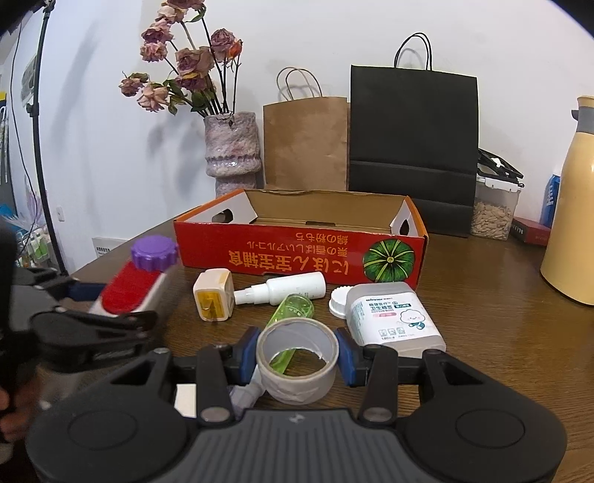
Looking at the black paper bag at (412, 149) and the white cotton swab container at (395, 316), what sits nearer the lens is the white cotton swab container.
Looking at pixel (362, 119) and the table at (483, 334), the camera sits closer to the table at (483, 334).
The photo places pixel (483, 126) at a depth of 45.2 cm.
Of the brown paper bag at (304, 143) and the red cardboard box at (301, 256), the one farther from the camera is the brown paper bag.
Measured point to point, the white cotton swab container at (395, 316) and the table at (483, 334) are 11.9 cm apart.
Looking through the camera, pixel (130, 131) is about 74.1 cm away.
